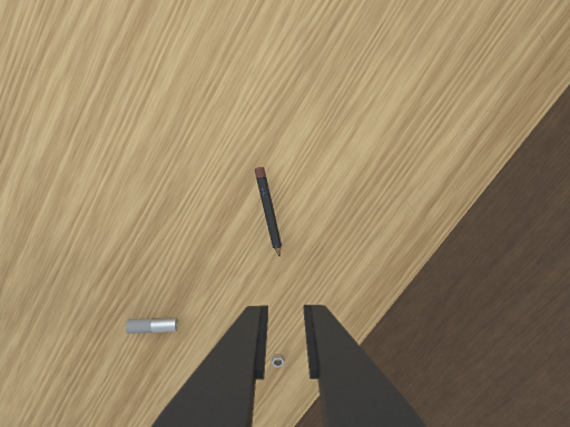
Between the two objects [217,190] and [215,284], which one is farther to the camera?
[215,284]

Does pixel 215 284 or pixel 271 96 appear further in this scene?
pixel 215 284

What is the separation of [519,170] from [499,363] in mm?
877

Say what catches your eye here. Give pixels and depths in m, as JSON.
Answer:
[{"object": "pencil", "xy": [268, 208], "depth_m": 0.338}, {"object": "battery", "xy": [151, 325], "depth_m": 0.370}, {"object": "nut", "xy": [277, 363], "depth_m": 0.405}]

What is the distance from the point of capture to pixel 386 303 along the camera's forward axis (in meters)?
0.39

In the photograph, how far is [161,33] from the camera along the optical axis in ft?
0.97

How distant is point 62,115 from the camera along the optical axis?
12.29 inches

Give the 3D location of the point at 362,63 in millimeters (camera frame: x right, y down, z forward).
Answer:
(66, -127, 308)

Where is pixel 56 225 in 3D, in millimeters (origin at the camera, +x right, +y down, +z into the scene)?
(-217, 11, 344)

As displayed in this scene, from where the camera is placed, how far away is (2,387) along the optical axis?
404mm

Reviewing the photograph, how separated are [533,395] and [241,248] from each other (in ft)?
6.44

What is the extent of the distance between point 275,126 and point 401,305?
135.0cm

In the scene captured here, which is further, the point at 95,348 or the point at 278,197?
the point at 95,348

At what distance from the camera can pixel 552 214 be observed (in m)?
1.39

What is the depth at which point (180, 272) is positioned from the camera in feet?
1.20

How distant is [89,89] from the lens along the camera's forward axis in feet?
1.00

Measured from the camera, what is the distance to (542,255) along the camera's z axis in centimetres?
144.6

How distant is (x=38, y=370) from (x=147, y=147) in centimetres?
28.5
